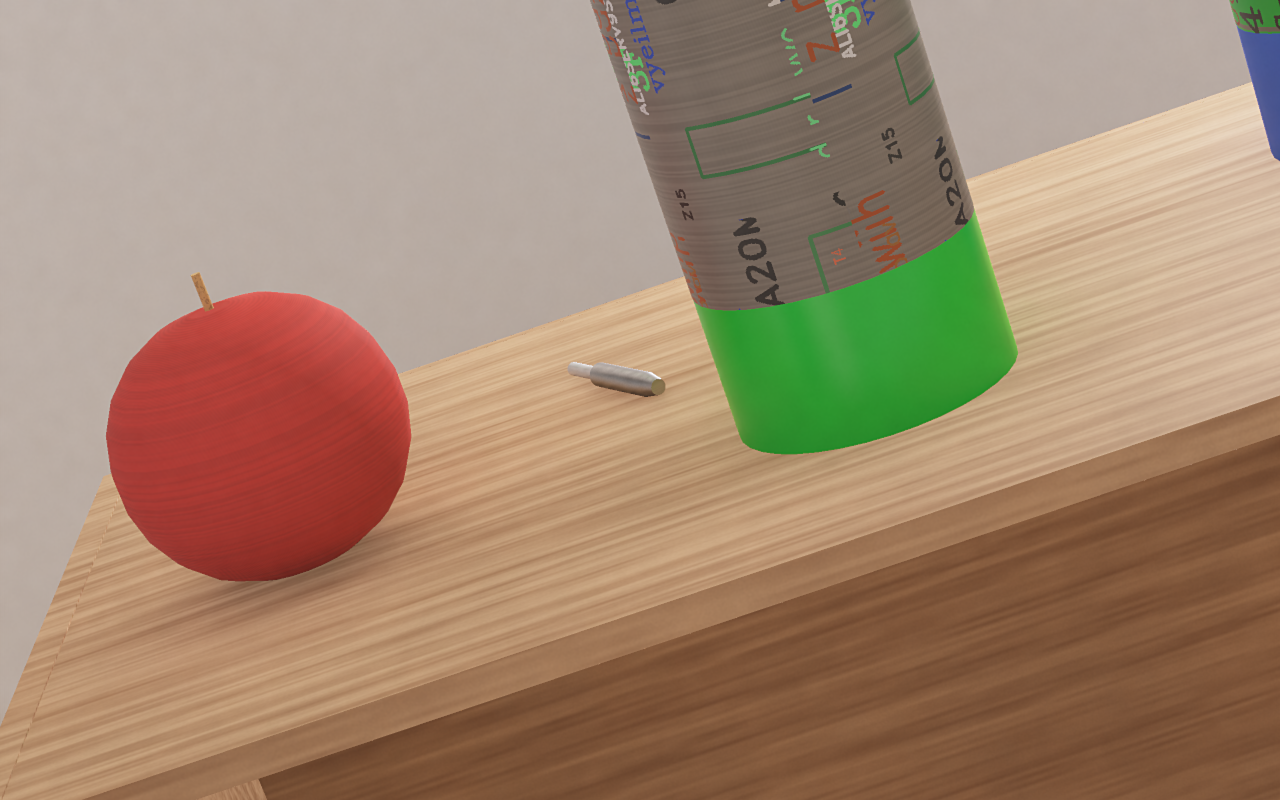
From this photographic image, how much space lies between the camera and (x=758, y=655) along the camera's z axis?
36.84 inches

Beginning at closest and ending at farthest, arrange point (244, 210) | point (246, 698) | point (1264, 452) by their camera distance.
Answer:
point (246, 698), point (1264, 452), point (244, 210)

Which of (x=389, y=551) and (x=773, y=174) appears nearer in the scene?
(x=773, y=174)

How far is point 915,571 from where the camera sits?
36.63 inches

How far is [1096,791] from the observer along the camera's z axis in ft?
3.140

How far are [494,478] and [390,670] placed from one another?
12.1cm

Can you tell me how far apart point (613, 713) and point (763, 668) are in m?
0.053

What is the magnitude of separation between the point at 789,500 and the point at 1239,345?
0.376 ft

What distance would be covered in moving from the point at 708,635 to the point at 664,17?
316mm

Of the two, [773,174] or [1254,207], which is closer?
[773,174]

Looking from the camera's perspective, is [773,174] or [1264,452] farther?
[1264,452]

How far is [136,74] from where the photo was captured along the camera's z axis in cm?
474.2

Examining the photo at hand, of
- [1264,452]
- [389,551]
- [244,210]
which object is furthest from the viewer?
[244,210]

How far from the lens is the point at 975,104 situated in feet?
16.694

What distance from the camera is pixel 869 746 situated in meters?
0.947

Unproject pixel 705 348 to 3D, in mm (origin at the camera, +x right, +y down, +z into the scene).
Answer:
(19, -15, 817)

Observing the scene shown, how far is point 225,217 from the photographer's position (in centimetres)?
486.3

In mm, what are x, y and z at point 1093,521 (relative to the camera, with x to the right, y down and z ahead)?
(151, 41, 929)

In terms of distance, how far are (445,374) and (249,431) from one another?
7.33 inches

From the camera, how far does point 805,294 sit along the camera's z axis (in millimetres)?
683

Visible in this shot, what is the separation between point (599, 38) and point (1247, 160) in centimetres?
468.8

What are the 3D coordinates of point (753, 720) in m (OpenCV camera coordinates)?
(0.038, 0.108, 0.942)

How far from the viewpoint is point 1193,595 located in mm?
939
